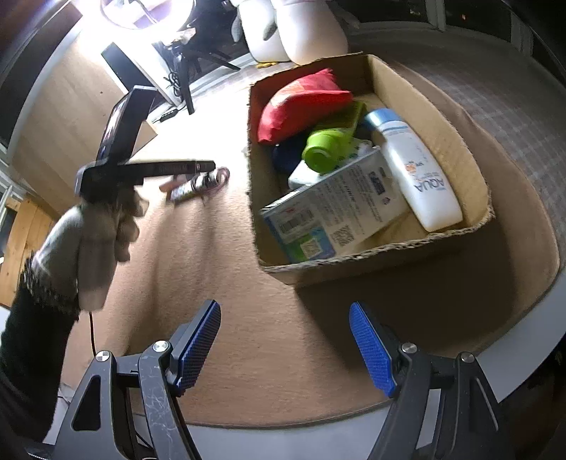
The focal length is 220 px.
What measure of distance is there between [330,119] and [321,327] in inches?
7.77

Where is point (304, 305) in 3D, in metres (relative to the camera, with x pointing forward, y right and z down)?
(0.177, 0.017, 0.050)

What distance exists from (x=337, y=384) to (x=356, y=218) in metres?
0.131

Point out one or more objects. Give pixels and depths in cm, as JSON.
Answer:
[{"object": "blue-and-white carton", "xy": [333, 212], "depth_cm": 15.4}, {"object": "white sunscreen bottle", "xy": [414, 170], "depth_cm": 14.6}]

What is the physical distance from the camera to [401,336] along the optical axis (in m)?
0.141

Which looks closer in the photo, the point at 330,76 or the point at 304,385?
the point at 304,385

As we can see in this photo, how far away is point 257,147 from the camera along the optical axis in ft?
0.625

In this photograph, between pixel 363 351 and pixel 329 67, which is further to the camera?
pixel 329 67

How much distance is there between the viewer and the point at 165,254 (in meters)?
0.256

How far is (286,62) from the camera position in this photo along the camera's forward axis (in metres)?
0.364

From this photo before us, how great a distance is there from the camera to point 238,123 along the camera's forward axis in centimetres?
30.6

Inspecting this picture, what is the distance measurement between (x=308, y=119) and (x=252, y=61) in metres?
0.446

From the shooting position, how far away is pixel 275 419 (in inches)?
5.74

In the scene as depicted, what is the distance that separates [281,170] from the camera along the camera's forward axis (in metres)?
0.224

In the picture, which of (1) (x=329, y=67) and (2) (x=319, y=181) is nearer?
(2) (x=319, y=181)

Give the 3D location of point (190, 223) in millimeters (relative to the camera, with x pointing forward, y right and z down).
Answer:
(258, -118, -28)

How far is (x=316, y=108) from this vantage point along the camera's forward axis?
0.175 m

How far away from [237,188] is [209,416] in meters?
0.259
